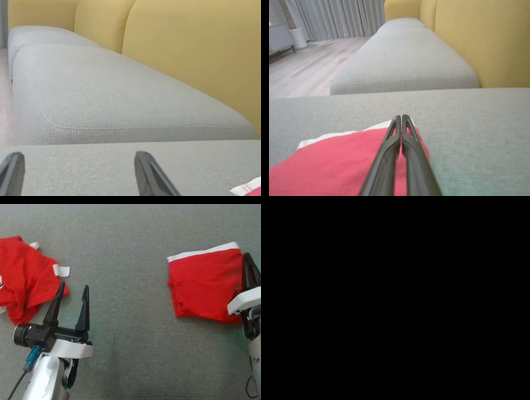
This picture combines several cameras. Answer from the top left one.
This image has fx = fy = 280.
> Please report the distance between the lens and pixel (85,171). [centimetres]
30.6cm
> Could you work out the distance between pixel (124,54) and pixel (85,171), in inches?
53.3in
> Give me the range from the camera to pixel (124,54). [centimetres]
162.0cm
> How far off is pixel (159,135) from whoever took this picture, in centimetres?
60.6cm
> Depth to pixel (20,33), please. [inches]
75.3in
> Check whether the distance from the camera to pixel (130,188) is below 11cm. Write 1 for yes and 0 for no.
0
